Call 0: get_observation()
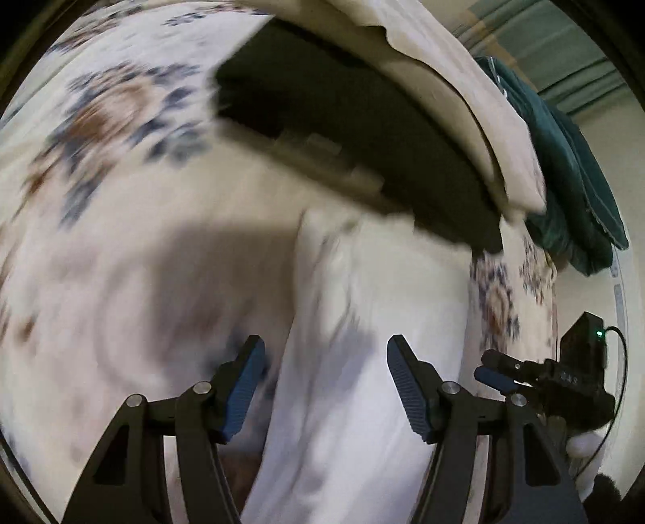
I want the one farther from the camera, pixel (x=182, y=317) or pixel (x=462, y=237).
Pixel (x=462, y=237).
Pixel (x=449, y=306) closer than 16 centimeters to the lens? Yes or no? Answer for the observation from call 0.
No.
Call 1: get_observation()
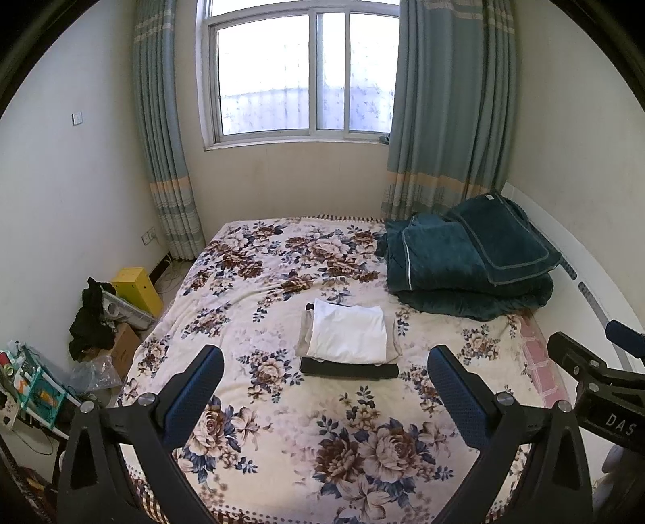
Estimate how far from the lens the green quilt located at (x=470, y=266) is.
83.6 centimeters.
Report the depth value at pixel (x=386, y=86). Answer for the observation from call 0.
10.5 centimeters.
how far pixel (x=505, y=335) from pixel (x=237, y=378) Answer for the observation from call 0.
38.7 centimeters.
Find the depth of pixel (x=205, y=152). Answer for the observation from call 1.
142.6 centimeters.
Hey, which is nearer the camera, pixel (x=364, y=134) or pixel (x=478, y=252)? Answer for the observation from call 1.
Pixel (x=478, y=252).
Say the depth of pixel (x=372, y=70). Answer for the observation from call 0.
9.7 centimeters.
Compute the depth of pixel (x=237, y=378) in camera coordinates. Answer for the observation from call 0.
8.2 centimeters.
